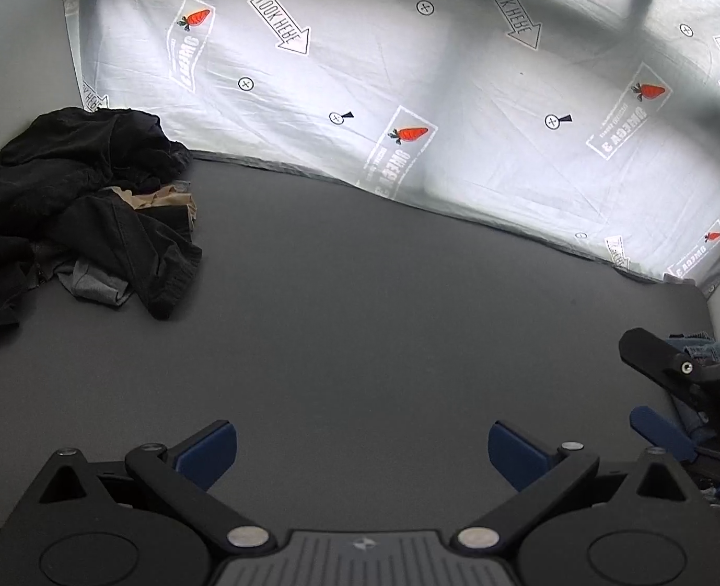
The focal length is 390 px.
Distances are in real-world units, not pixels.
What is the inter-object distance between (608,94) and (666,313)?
21.85 inches

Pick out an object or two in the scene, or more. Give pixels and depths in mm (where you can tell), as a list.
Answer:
- white printed sheet [416,98]: 634 mm
- dark grey table [390,328]: 531 mm
- jeans [709,354]

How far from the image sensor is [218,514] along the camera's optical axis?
6.3 cm

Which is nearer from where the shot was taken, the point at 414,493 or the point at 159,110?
the point at 414,493

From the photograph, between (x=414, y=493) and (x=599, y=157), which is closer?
(x=414, y=493)

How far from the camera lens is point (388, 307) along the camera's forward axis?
560 millimetres

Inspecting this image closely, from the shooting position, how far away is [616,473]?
75 mm

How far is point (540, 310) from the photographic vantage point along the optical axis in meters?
0.640

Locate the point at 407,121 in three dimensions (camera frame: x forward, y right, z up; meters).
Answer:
(0.668, 0.087, 0.318)

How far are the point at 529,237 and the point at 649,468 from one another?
32.13 inches

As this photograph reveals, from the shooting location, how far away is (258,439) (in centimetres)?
37.7

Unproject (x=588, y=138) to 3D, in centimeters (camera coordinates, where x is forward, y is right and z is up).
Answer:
(61.0, 43.0, 30.6)

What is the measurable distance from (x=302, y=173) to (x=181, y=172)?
0.252 m

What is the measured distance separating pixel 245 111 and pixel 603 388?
82.2cm

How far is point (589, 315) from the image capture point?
0.668 metres

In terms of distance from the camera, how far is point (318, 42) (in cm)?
58.4

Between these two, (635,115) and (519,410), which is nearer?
(519,410)

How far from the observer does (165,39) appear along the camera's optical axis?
576 millimetres
